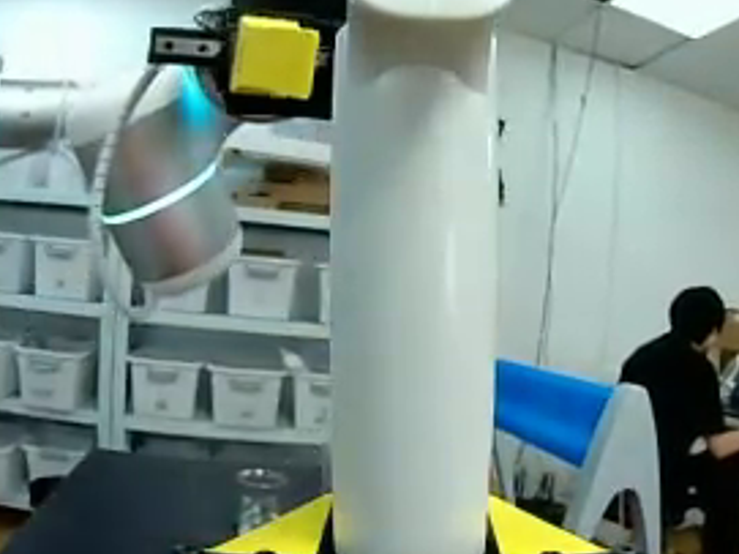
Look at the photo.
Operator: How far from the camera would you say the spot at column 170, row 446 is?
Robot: 231.2 cm
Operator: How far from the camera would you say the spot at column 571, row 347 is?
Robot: 296.8 cm
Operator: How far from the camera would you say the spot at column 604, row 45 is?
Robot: 294.3 cm
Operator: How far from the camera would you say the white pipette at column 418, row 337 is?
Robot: 7.9 cm
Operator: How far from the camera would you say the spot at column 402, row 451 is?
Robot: 8.0 cm
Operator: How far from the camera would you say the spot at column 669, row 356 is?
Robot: 168.2 cm
